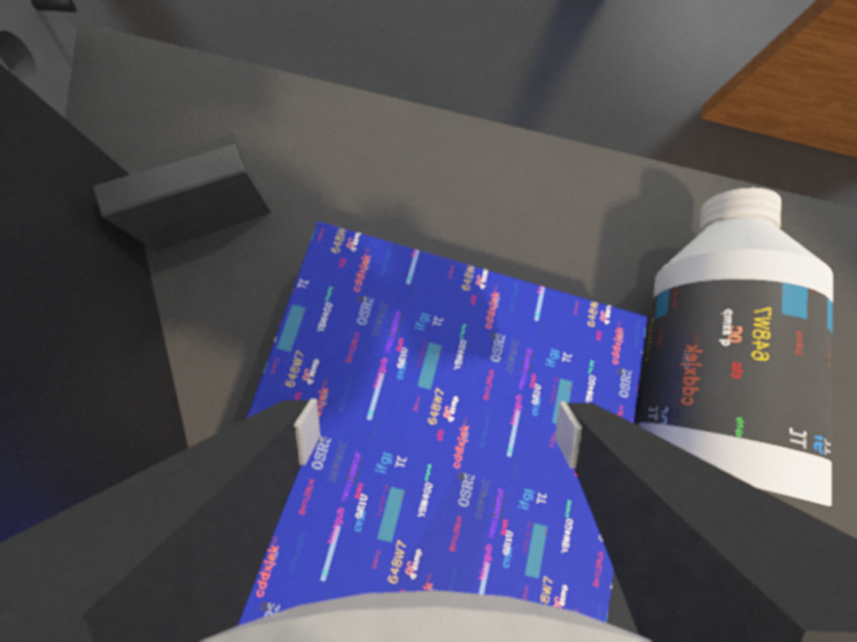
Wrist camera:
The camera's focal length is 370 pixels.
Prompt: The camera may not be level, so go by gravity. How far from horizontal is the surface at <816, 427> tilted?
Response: about 11°

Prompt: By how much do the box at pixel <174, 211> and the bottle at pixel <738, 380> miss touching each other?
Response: about 19.1 cm

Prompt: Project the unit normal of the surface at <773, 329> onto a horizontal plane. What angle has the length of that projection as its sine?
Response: about 19°

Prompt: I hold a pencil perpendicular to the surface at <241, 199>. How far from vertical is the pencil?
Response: about 90°

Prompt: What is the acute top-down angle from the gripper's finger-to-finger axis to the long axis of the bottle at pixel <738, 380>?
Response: about 77°

